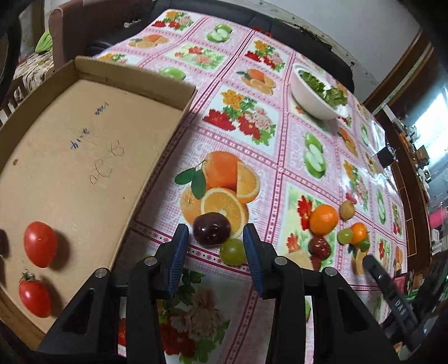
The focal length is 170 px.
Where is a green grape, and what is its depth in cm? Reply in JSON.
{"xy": [232, 253], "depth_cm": 12.4}
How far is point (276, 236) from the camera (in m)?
0.160
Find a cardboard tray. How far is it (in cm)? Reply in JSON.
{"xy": [81, 147], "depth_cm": 13.1}
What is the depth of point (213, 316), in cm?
11.1
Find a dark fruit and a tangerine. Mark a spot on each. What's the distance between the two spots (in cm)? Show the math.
Dark fruit: pixel (210, 226), depth ≈ 12.4 cm
Tangerine: pixel (324, 219), depth ≈ 15.3 cm
Difference in the image plane ≈ 11.8 cm
Depth difference = 15.3 - 12.4 = 2.9 cm
Straight-line distance = sqrt(difference in the image plane^2 + depth difference^2) = sqrt(11.8^2 + 2.9^2) = 12.2 cm
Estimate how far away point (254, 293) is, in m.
0.129
